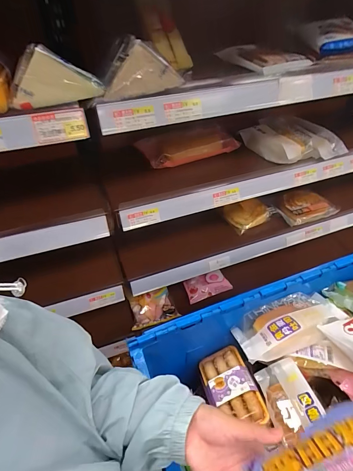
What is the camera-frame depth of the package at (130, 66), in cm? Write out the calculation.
Edges: (90, 101), (184, 81)
Physical size parallel to the image plane ≈ 14.8 cm
Size in the image = √((184 − 90)² + (101 − 81)²) = 96 px
Focal length ≈ 280 px
Depth = focal length × physical size ÷ size in the image = 280 × 14.8 ÷ 96 = 43.2 cm
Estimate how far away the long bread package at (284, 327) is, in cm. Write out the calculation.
Edges: (231, 330), (352, 370)
Physical size parallel to the image plane ≈ 25.6 cm
Size in the image = √((352 − 231)² + (370 − 330)²) = 127 px
Depth = focal length × physical size ÷ size in the image = 280 × 25.6 ÷ 127 = 56.4 cm
